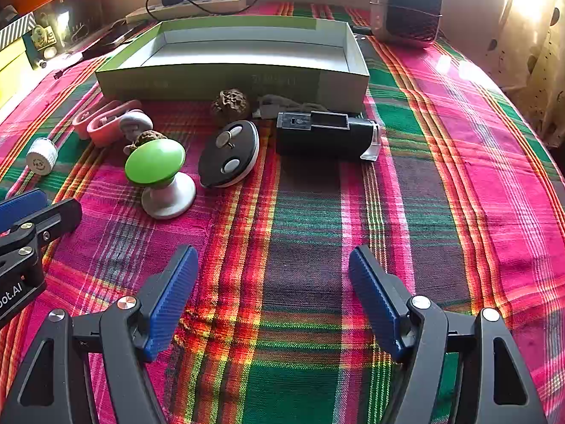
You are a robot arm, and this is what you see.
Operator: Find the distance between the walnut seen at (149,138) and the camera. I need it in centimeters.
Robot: 13.8 centimeters.
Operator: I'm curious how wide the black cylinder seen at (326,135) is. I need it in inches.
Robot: 1.0 inches.
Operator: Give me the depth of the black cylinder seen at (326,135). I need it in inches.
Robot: 6.1 inches.
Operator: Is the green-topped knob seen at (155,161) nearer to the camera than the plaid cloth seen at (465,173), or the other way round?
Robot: The green-topped knob.
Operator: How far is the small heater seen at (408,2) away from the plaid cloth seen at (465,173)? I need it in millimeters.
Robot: 269 millimeters.
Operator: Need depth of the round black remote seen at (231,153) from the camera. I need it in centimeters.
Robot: 14.2 centimeters.
